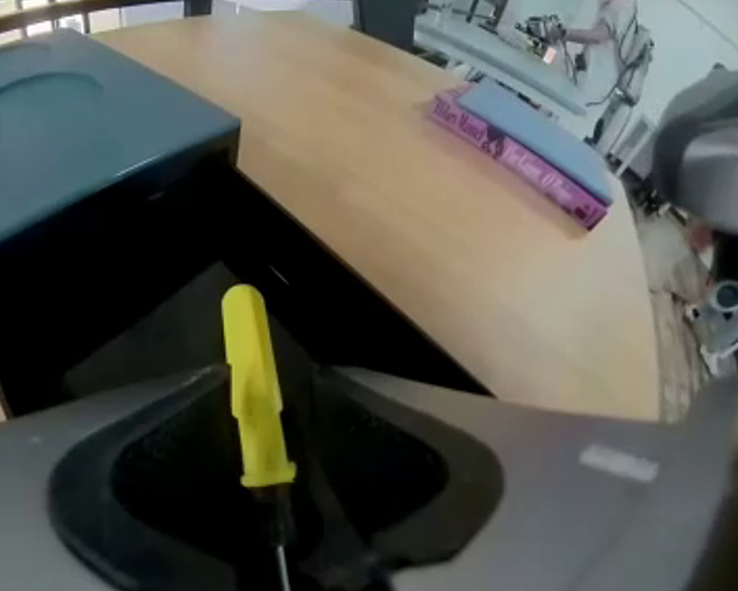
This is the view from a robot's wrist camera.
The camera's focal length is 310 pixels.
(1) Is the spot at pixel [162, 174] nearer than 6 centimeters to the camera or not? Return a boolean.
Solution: False
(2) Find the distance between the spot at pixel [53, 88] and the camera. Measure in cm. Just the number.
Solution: 8.8
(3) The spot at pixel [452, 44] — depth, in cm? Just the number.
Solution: 102.6
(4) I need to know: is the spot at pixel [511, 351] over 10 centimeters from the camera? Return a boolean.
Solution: True
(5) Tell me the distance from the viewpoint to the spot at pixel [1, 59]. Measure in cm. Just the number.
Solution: 7.7
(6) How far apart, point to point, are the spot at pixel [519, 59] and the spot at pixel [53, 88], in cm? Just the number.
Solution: 173.0
